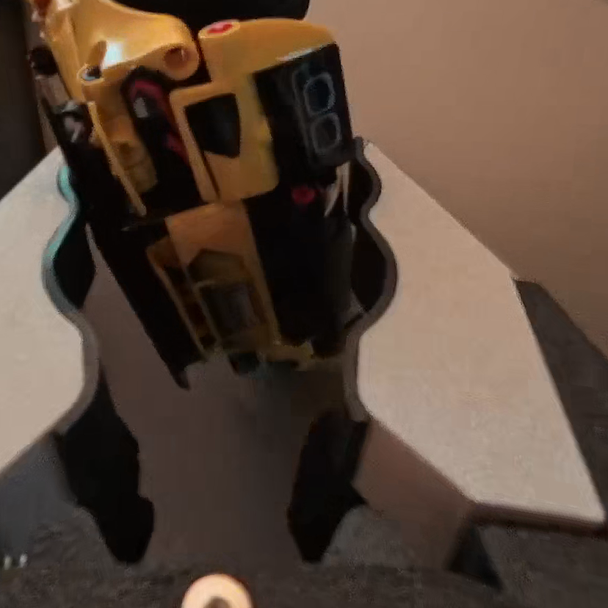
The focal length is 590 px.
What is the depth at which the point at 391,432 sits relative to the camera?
0.242 ft

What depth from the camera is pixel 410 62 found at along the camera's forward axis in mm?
248

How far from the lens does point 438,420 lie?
0.076m

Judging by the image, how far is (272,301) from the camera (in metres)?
0.129

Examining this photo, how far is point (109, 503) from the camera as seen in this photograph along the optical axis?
0.635 feet

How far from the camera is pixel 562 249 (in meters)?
0.195

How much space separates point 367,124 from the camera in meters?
0.239
